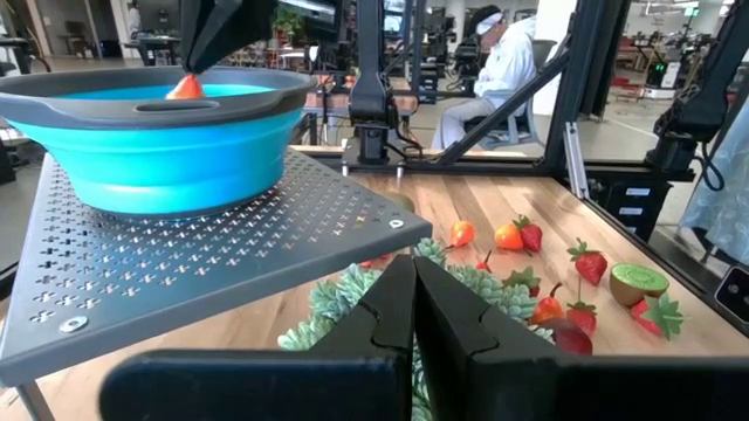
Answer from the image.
**Suppose a robot drags the perforated metal stand at column 123, row 278 a little to the left. Relative to the image, is that toward the centre or away from the centre?**
away from the centre

**Would a gripper entering from the left border of the photo reach the perforated metal stand at column 123, row 278 sooner than one entering from the right border?**
yes

